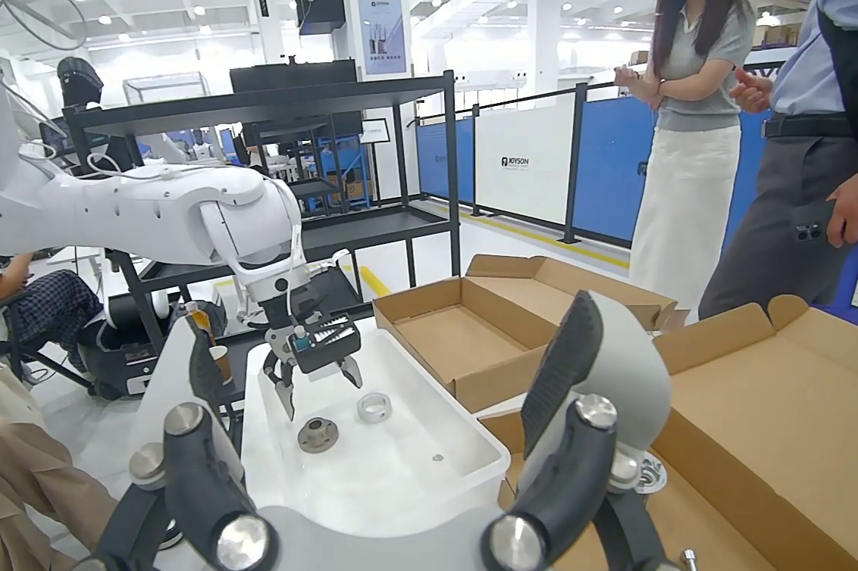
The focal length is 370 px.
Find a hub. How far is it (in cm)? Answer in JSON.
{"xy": [320, 433], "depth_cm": 47.8}
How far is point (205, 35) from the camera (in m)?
4.70
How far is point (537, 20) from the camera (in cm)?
407.0
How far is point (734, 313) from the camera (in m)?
0.42
